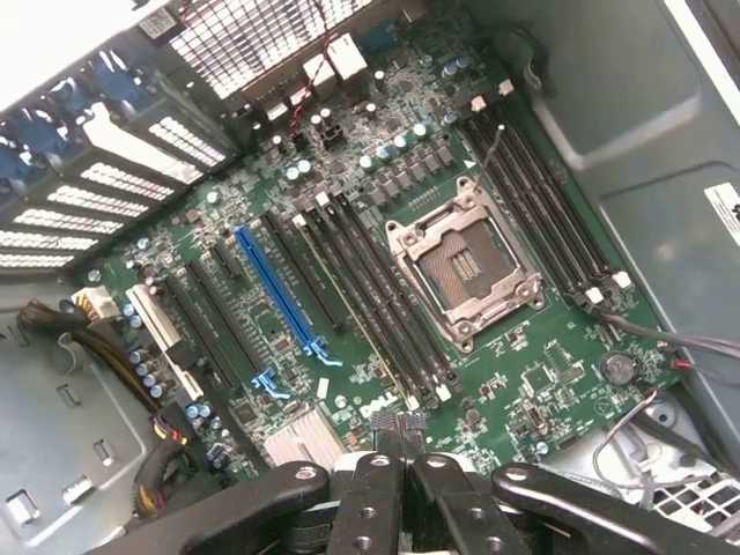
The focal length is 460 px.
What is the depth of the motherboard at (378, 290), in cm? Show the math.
True size ≈ 31.2 cm
Edge pixels: (181, 407), (570, 177)
Size in the image = sqrt((570 - 181)^2 + (407 - 177)^2) = 452 px
Distance = focal length * true size / size in the image = 460 * 31.2 / 452 = 31.8 cm
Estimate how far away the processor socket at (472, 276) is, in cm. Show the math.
True size ≈ 8.5 cm
Edge pixels: (432, 210), (499, 319)
Size in the image = sqrt((499 - 432)^2 + (319 - 210)^2) = 128 px
Distance = focal length * true size / size in the image = 460 * 8.5 / 128 = 30.5 cm
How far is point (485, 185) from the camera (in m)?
0.307
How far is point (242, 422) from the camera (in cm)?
31.8
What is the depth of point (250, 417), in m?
0.317
